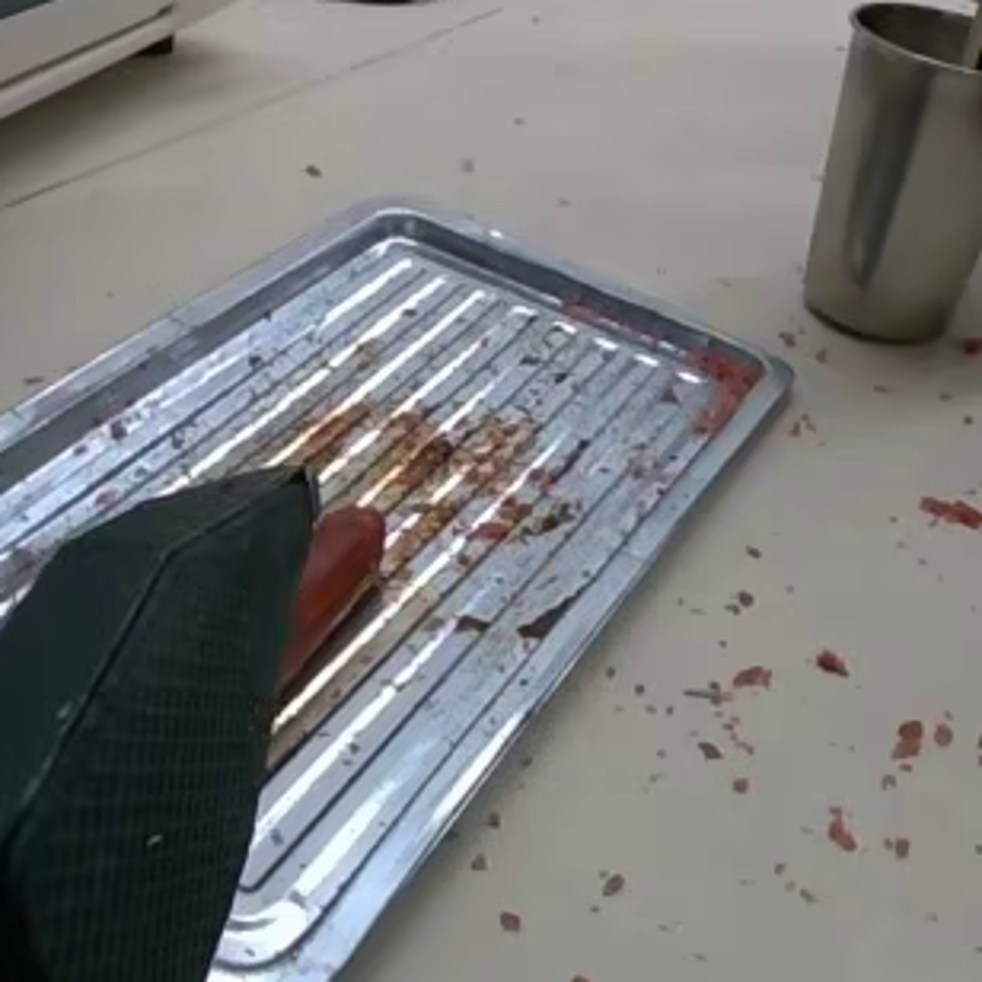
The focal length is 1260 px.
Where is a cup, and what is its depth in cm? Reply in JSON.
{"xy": [929, 132], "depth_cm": 34.7}
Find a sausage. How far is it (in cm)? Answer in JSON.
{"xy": [349, 540], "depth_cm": 25.6}
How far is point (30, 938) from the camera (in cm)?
5.9
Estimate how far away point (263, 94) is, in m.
0.483
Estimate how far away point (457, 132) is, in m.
0.476
